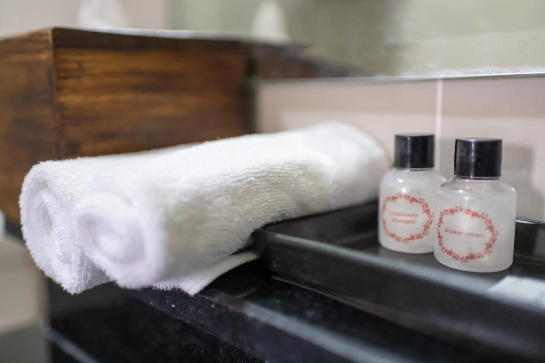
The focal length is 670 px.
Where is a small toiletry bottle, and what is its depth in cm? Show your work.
Position in the image: (476, 210)
Edge pixels: (474, 271), (478, 138)
Span in the image = √((478 - 474)² + (271 - 138)²) = 133 px
True span ≈ 6.9 cm
Distance from the camera = focal length × true span / span in the image = 670 × 6.9 / 133 = 34.8 cm
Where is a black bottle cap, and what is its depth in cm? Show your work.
Position in the image: (478, 157)
Edge pixels: (454, 158), (501, 157)
Span in the image = √((501 - 454)² + (158 - 157)²) = 47 px
True span ≈ 2.5 cm
Distance from the camera = focal length × true span / span in the image = 670 × 2.5 / 47 = 35.6 cm
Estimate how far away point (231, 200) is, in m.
0.343
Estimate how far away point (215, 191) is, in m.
0.336
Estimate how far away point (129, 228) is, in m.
0.314
